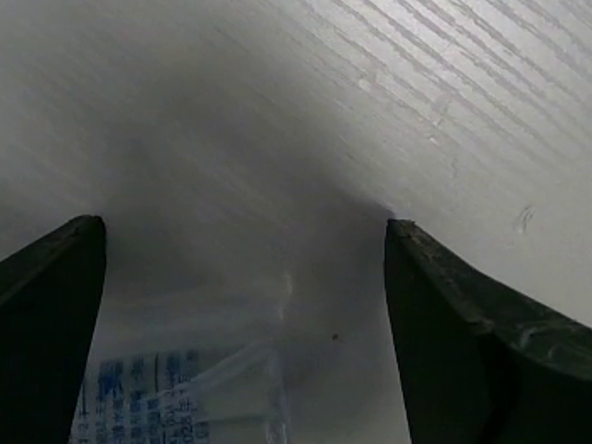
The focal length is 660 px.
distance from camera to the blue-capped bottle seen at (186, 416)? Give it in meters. Roughly 0.164 m
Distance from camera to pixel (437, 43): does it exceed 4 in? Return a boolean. True
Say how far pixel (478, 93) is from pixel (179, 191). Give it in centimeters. Roughly 7.0 cm
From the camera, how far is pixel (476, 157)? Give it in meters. Roughly 0.151 m
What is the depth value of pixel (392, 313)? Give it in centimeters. Roughly 14.3 cm
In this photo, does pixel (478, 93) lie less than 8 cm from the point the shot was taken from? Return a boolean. False
